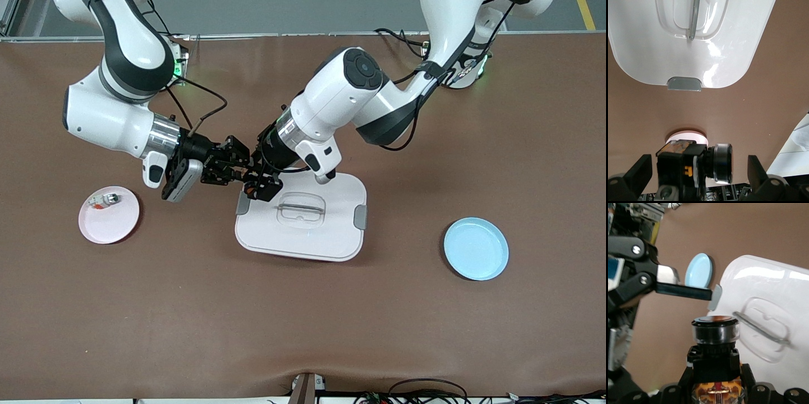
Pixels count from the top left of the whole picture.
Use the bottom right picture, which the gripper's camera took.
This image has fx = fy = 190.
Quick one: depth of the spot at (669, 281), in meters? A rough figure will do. 0.14
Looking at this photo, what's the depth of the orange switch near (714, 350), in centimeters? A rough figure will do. 12
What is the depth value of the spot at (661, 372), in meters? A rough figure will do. 0.90
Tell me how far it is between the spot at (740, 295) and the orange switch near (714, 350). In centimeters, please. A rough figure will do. 27
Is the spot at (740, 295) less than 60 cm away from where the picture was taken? yes
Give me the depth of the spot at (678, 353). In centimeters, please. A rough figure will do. 82
